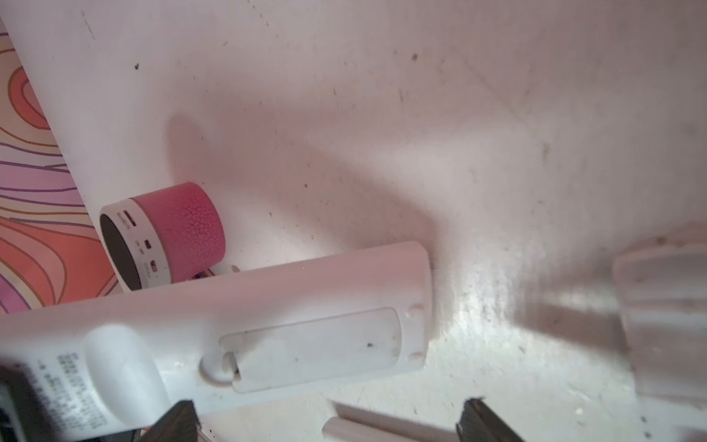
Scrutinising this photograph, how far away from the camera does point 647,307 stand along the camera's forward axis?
0.286 ft

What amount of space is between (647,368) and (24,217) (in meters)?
0.703

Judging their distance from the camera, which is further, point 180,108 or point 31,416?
point 180,108

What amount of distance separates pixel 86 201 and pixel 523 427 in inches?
22.67

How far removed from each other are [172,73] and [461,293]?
0.201 m

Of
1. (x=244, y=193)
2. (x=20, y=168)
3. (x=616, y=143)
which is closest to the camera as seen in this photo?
(x=616, y=143)

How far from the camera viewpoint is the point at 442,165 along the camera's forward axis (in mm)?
107

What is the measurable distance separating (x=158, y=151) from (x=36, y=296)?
454 mm

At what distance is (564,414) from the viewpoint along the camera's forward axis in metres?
0.109

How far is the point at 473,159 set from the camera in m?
0.101

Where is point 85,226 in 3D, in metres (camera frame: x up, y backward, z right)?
(-0.009, -0.511, -0.470)

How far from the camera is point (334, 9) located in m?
0.113

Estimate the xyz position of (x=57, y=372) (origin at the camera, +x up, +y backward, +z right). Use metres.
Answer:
(-0.045, -0.089, -0.094)

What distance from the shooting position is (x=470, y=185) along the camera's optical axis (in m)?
0.104

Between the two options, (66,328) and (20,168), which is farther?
(20,168)

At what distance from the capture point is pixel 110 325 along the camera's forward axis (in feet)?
0.297

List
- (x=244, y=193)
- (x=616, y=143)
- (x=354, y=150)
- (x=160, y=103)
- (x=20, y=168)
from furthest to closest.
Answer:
1. (x=20, y=168)
2. (x=160, y=103)
3. (x=244, y=193)
4. (x=354, y=150)
5. (x=616, y=143)

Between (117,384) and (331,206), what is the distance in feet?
0.329

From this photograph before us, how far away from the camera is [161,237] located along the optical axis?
0.181 m

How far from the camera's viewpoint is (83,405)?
0.094 meters

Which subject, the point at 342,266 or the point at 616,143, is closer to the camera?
the point at 616,143

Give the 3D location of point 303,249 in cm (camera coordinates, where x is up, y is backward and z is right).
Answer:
(-1.5, -16.6, -2.8)

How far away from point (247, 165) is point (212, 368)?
0.106m
